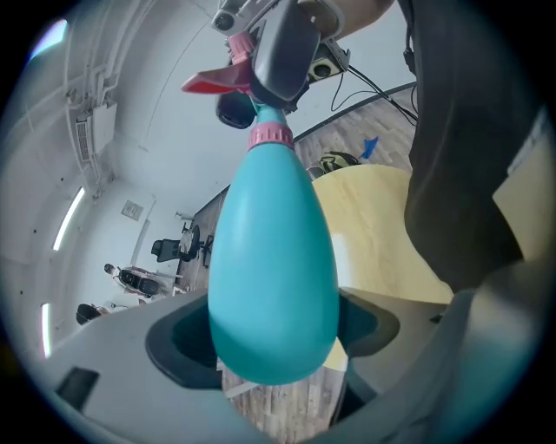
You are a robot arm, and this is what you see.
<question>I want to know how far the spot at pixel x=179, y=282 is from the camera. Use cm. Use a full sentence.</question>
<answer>From the lens, the spot at pixel x=179, y=282 is about 338.5cm away.</answer>
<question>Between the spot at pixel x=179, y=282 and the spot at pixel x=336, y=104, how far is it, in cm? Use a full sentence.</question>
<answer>The spot at pixel x=179, y=282 lies at a distance from the spot at pixel x=336, y=104 of about 598.8cm.</answer>
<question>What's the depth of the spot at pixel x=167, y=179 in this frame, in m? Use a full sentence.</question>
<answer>Along the camera's viewing axis, the spot at pixel x=167, y=179 is 2.764m out.</answer>
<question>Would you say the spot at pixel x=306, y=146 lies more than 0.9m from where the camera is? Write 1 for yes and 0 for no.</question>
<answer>1</answer>
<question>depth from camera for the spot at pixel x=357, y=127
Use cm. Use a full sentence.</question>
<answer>From where the picture was taken, the spot at pixel x=357, y=127 is about 128.8cm away.</answer>
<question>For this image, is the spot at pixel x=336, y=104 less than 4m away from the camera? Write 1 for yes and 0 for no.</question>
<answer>1</answer>
